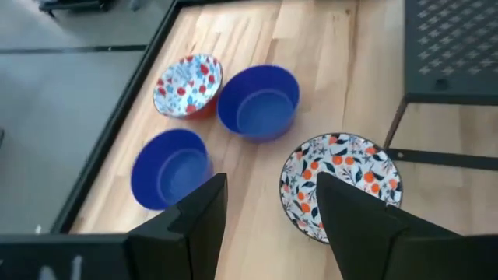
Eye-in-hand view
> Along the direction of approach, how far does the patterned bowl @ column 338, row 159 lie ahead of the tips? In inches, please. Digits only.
7.2
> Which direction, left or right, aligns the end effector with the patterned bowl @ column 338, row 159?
right
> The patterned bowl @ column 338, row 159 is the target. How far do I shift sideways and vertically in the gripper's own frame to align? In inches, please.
right: 3.7, down: 2.7
